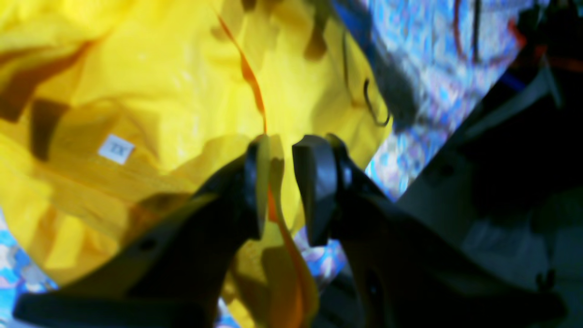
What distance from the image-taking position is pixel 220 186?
0.279 feet

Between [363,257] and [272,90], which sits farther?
[272,90]

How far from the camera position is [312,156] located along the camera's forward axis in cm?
9.1

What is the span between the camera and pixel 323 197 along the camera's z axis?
0.09 metres

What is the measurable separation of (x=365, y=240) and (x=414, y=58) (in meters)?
0.26

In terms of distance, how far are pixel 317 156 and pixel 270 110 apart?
112 mm

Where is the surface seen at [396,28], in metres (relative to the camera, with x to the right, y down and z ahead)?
(0.105, -0.144, 0.258)

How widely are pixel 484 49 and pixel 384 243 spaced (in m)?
0.38

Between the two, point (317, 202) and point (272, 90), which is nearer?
point (317, 202)

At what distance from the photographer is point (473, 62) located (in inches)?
12.08

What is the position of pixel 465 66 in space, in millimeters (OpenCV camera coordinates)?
(206, -123, 300)

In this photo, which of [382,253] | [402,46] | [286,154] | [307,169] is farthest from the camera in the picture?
[402,46]

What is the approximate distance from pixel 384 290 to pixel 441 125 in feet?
0.85

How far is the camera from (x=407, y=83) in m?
0.26

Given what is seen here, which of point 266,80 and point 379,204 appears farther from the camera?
point 266,80

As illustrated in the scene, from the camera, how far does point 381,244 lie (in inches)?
2.71

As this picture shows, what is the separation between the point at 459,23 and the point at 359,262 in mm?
349

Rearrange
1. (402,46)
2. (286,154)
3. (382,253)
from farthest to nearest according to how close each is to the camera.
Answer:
(402,46) → (286,154) → (382,253)

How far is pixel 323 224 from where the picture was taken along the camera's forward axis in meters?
0.09

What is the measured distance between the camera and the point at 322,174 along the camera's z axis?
88 mm

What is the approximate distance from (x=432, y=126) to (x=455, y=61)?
0.10 meters

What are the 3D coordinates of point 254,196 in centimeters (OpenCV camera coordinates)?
(-1.6, 1.1, 9.3)

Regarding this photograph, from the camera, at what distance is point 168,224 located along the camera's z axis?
0.213 ft
